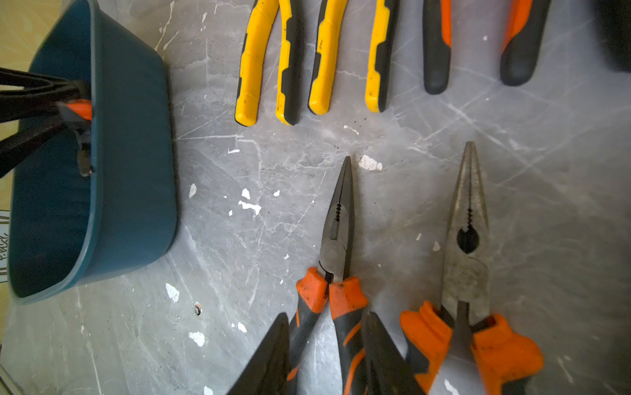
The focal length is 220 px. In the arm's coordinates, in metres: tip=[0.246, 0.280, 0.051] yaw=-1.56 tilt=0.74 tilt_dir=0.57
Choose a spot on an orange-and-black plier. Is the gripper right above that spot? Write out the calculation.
Orange-and-black plier: at (331, 285)
Where the gripper would land: (344, 308)
Gap right in the image ~ -0.008 m
Gap up in the image ~ 0.009 m
Image right, in the arm's axes = (cos(yaw), sin(yaw)) = (cos(-1.56), sin(-1.56)) = (0.011, -1.000)
Image up, in the arm's axes = (-sin(yaw), cos(yaw)) = (1.000, 0.011)
Move = gap right * image right + gap up * image up = -0.008 * (0.011, -1.000) + 0.009 * (1.000, 0.011) = (0.009, 0.008) m
New position = tip + move = (0.246, 0.280) + (0.009, 0.008) = (0.255, 0.288) m
Length of the move = sqrt(0.009**2 + 0.008**2) = 0.012 m
Lined up (within 0.02 m)? 0.012 < 0.02, so yes
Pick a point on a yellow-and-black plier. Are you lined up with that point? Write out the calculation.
Yellow-and-black plier: at (250, 99)
Where the gripper would land: (344, 308)
Gap right in the image ~ -0.077 m
Gap up in the image ~ 0.133 m
Image right, in the arm's axes = (cos(yaw), sin(yaw)) = (cos(-1.56), sin(-1.56)) = (0.011, -1.000)
Image up, in the arm's axes = (-sin(yaw), cos(yaw)) = (1.000, 0.011)
Move = gap right * image right + gap up * image up = -0.077 * (0.011, -1.000) + 0.133 * (1.000, 0.011) = (0.132, 0.078) m
New position = tip + move = (0.246, 0.280) + (0.132, 0.078) = (0.378, 0.358) m
Length of the move = sqrt(0.132**2 + 0.078**2) = 0.153 m
Lined up (within 0.02 m)? 0.153 >= 0.02, so no
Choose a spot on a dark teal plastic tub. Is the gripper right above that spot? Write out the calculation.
Dark teal plastic tub: at (90, 228)
Where the gripper would land: (344, 308)
Gap right in the image ~ -0.154 m
Gap up in the image ~ 0.039 m
Image right, in the arm's axes = (cos(yaw), sin(yaw)) = (cos(-1.56), sin(-1.56)) = (0.011, -1.000)
Image up, in the arm's axes = (-sin(yaw), cos(yaw)) = (1.000, 0.011)
Move = gap right * image right + gap up * image up = -0.154 * (0.011, -1.000) + 0.039 * (1.000, 0.011) = (0.037, 0.154) m
New position = tip + move = (0.246, 0.280) + (0.037, 0.154) = (0.283, 0.434) m
Length of the move = sqrt(0.037**2 + 0.154**2) = 0.158 m
Lined up (within 0.02 m)? 0.158 >= 0.02, so no
